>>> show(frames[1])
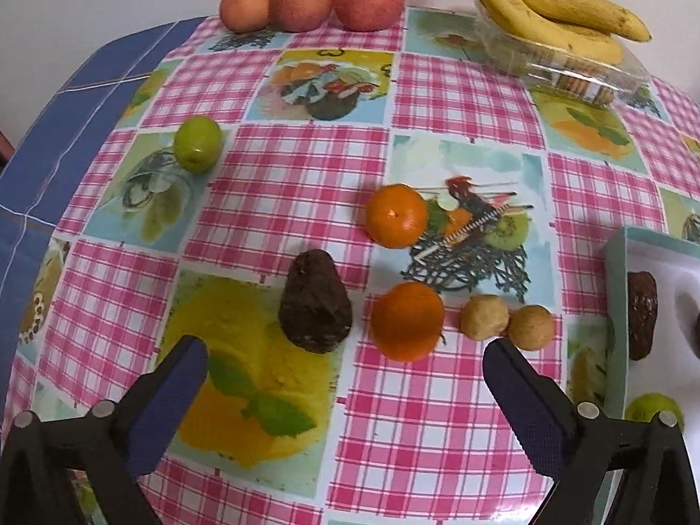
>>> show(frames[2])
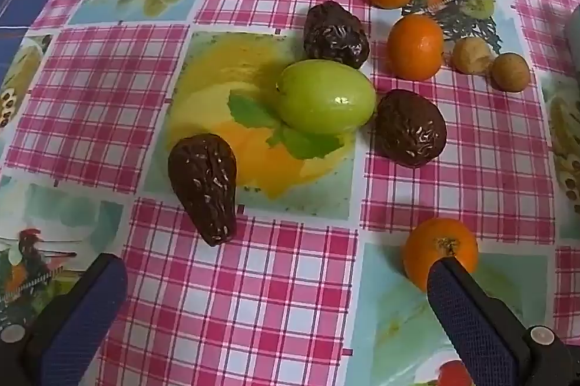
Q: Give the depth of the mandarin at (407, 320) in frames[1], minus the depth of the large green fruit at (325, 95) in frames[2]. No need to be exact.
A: -3 cm
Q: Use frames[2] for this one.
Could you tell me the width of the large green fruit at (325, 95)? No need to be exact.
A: 5 cm
